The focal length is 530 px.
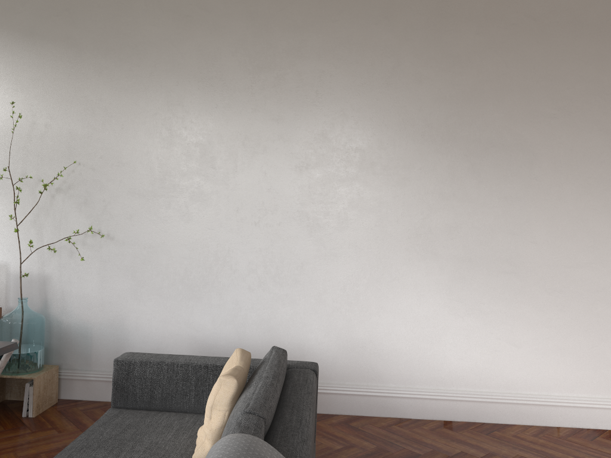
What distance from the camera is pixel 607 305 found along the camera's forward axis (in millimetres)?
4126

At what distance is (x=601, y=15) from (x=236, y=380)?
3.88m

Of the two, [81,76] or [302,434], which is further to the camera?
[81,76]

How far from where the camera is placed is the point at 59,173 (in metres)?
4.01

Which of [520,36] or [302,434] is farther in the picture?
[520,36]

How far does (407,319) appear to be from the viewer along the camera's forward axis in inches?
165

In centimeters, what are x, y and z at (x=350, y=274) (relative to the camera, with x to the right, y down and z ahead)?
(36, 27, 421)

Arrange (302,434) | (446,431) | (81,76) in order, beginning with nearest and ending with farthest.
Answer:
(302,434) → (446,431) → (81,76)

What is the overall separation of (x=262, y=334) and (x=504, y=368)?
6.34 feet

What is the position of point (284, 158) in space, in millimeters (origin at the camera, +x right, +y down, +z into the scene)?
(-163, -648, 4201)

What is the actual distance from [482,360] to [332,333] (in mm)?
1204

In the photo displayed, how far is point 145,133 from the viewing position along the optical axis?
13.9 ft

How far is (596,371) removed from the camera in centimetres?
415

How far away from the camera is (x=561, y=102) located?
4101 millimetres

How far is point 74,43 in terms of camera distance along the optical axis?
4.25 m

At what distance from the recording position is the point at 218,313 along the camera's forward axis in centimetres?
426

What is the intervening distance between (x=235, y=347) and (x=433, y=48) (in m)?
2.83

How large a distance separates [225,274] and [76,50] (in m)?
2.15

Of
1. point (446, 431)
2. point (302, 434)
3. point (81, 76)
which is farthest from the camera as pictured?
point (81, 76)

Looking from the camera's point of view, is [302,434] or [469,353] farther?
[469,353]

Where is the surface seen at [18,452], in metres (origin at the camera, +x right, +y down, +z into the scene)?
(-1.79, 1.33, 3.30)

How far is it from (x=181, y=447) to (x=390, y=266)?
221 centimetres

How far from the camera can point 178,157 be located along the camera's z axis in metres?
4.24
